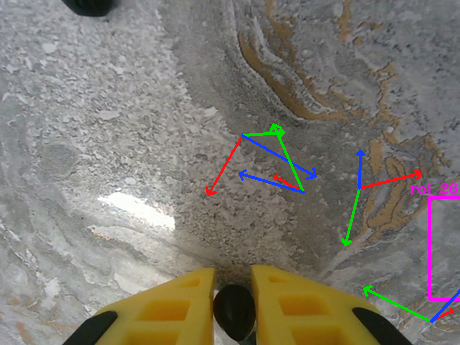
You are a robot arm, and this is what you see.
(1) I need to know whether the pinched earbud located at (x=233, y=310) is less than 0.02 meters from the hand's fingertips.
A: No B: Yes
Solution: B
